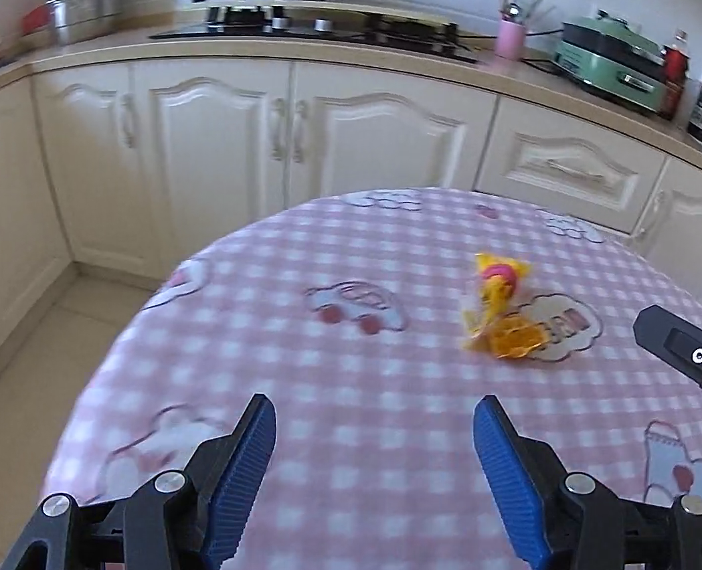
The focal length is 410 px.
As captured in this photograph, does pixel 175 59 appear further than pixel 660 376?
Yes

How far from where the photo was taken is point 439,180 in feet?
2.761

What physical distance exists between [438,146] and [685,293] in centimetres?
56.9

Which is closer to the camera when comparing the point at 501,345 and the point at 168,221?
the point at 501,345

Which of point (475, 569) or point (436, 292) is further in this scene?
point (436, 292)

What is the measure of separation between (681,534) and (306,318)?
240mm

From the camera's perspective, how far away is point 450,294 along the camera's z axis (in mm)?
300

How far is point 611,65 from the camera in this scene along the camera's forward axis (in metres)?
0.696

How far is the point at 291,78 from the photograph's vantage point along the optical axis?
0.755m

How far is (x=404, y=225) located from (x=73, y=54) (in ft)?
3.307

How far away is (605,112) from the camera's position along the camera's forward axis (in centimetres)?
65.7

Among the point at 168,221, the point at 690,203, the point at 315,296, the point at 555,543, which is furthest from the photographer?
the point at 168,221

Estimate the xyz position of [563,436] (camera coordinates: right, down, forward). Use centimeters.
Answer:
(12.6, 9.0, 21.1)

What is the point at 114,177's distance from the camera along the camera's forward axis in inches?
38.75

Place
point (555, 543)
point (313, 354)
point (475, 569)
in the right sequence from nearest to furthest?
point (555, 543) → point (475, 569) → point (313, 354)

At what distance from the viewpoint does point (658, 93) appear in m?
0.689

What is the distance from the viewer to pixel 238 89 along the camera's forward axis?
2.571 feet

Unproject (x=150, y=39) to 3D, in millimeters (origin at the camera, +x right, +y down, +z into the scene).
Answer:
(-484, -585, 775)

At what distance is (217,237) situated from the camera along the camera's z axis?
1057mm

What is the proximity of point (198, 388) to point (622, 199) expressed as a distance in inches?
35.84

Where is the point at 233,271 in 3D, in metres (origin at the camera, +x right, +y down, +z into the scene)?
(-0.086, -0.010, 0.295)

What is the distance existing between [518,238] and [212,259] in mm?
273

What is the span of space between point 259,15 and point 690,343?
45.98 inches
